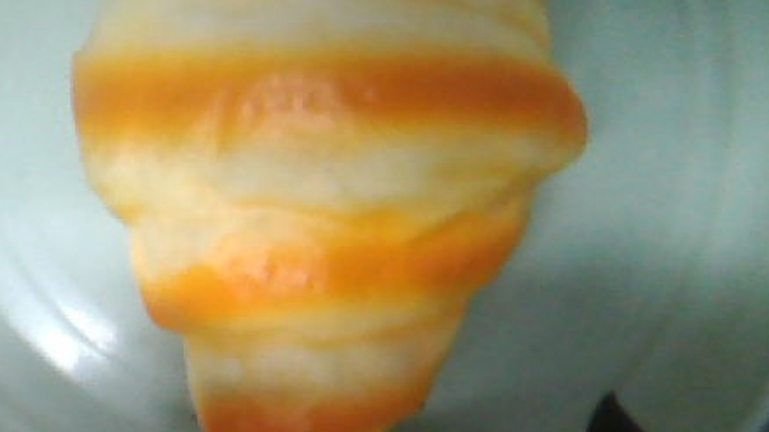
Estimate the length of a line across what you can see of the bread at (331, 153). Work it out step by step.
Actual size ≈ 7.1 cm
Opposite edges: (130, 236), (550, 63)
Size in the image = √((550 - 130)² + (236 - 63)²) = 454 px
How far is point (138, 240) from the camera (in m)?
0.14
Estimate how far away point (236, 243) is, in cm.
12.7
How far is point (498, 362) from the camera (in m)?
0.17
